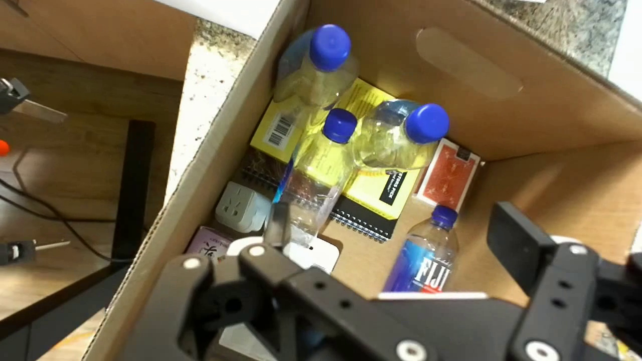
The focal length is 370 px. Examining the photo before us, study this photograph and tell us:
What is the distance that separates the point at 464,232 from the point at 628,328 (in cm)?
38.8

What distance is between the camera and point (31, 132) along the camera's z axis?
46.93 inches

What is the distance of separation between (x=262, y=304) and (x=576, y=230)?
1.064 ft

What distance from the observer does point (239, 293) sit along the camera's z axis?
0.11 meters

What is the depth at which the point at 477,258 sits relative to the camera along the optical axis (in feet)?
1.43

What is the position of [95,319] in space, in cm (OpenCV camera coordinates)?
(-73.8, 44.8, 119.1)

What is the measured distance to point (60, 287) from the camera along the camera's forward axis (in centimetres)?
118.4

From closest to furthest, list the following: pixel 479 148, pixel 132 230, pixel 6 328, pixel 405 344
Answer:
pixel 405 344 < pixel 479 148 < pixel 6 328 < pixel 132 230

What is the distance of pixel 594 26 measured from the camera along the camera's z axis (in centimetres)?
45.3

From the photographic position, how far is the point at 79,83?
1220 mm

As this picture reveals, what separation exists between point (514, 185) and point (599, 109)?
0.16 metres

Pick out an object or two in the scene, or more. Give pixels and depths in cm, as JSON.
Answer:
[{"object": "white adapter", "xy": [241, 206], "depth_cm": 42.4}, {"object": "red card pack", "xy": [449, 176], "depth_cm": 50.0}, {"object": "FIJI bottle", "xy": [424, 255], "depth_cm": 45.7}]

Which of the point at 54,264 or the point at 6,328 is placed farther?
the point at 54,264

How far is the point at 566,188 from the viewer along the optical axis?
362mm

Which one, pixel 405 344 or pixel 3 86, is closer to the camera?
pixel 405 344

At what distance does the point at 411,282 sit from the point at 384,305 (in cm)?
37.6

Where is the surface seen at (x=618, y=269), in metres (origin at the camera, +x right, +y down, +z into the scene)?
(0.092, 0.028, 0.115)

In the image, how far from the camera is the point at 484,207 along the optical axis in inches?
18.54
